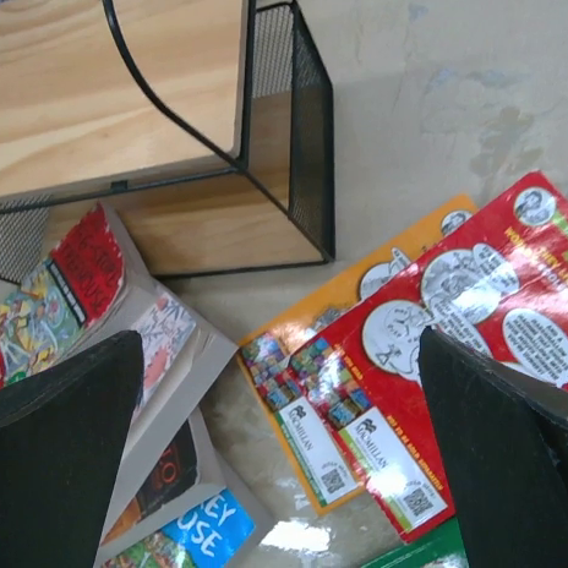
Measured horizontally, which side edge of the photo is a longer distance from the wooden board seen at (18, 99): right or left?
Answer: Right
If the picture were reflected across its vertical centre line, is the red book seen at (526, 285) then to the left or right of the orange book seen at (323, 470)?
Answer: Left
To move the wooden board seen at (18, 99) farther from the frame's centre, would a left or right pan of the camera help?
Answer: Right
